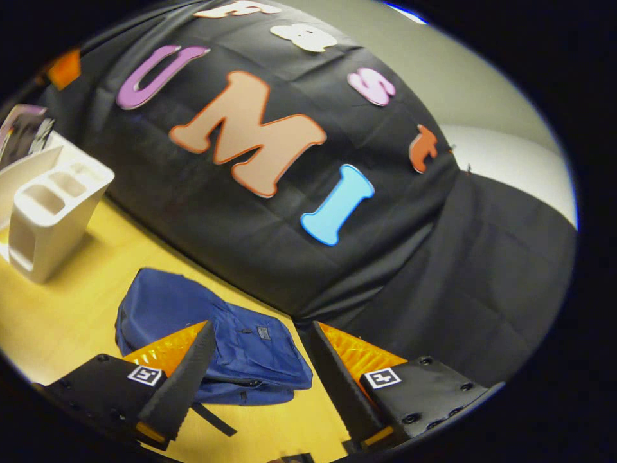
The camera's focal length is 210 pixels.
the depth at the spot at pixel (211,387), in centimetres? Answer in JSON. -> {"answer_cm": 18.5}
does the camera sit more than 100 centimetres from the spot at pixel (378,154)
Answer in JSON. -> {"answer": false}
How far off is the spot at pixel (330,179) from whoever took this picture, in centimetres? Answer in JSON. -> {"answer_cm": 64.5}
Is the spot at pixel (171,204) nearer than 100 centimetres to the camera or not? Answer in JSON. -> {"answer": true}
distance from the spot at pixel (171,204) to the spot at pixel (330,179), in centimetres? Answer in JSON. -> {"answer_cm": 49.6}
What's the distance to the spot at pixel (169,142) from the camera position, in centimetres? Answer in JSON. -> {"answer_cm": 42.4}
